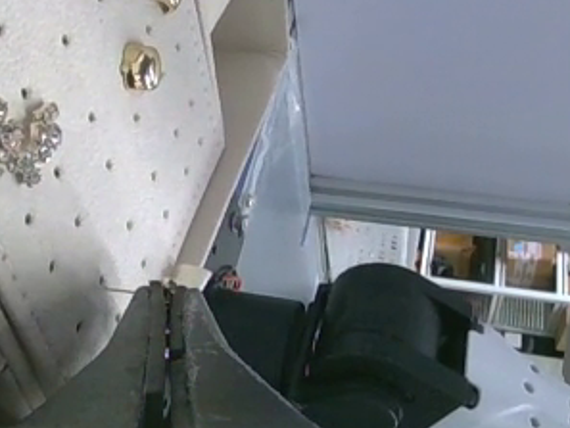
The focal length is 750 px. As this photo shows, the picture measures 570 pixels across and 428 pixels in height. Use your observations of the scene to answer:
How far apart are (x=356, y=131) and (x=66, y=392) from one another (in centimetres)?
67.7

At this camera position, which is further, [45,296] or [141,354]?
[45,296]

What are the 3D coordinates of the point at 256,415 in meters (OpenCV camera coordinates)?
(-0.003, 0.022, 0.083)

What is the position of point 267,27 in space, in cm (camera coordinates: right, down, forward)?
(-0.6, -6.1, 24.6)

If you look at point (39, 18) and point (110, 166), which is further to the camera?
point (110, 166)

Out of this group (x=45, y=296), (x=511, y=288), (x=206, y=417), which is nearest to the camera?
(x=206, y=417)

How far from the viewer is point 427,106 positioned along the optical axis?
2.307ft

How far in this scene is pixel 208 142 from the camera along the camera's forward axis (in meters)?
0.20

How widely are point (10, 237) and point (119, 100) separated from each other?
47 mm

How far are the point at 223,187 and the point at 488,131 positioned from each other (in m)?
0.55

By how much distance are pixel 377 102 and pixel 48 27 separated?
60.6cm

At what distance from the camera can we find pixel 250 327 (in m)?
0.41

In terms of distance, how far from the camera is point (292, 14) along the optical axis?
63.7cm

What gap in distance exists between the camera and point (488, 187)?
0.78m

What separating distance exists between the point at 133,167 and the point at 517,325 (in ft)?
14.72

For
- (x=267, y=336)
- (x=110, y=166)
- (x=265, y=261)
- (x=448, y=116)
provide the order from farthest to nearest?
1. (x=448, y=116)
2. (x=265, y=261)
3. (x=267, y=336)
4. (x=110, y=166)

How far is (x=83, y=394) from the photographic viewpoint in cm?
8.8

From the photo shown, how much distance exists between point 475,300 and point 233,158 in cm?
430.8

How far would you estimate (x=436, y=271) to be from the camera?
175.84 inches

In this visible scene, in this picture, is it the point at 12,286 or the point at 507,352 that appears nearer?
the point at 12,286

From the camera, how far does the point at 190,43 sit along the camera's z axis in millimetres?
186

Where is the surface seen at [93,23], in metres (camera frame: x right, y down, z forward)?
(-0.036, -0.036, 0.138)

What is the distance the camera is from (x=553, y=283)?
14.061 ft
